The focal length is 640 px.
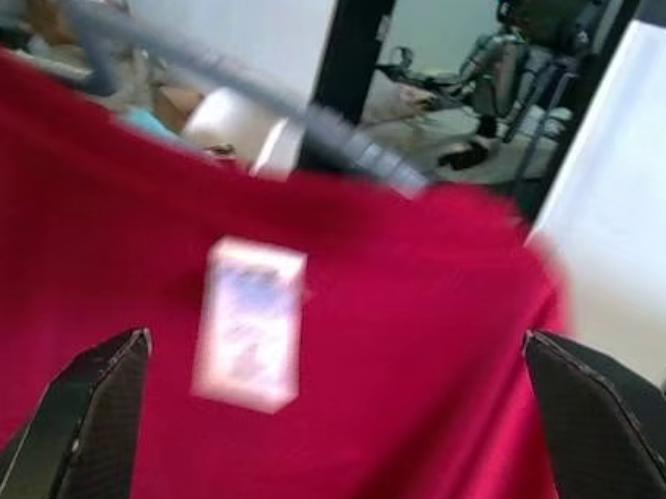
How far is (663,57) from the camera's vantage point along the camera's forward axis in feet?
3.083

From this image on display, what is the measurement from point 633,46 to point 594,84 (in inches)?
2.80

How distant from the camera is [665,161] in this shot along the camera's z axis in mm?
937

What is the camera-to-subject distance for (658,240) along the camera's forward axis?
940 mm

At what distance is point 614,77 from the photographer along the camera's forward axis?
3.250 feet

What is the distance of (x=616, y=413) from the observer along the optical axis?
0.086 metres

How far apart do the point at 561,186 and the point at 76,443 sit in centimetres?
106.3

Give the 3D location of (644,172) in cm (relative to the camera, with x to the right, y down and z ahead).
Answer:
(45.2, -11.2, 95.8)

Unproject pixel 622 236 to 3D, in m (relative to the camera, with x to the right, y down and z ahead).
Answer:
(0.429, -0.019, 0.976)

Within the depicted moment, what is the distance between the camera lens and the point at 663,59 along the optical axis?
940 millimetres

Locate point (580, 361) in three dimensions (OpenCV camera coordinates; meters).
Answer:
(0.037, 0.017, 0.098)

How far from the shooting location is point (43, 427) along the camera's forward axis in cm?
7.7

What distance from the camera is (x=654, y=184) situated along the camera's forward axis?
37.33 inches

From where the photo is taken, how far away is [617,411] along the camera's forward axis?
86 millimetres
